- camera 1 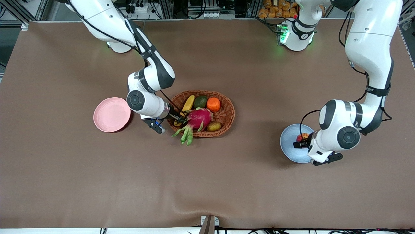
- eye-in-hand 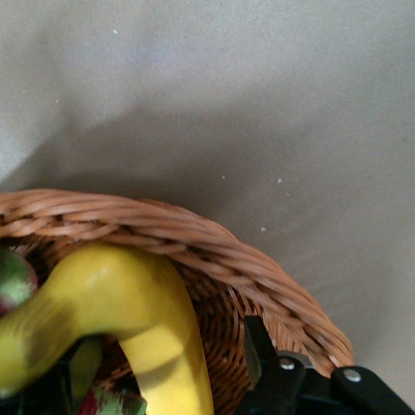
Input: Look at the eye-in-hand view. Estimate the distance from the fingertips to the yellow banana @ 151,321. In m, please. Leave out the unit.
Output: 0.031
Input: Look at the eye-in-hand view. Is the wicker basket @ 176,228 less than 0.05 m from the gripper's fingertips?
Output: No
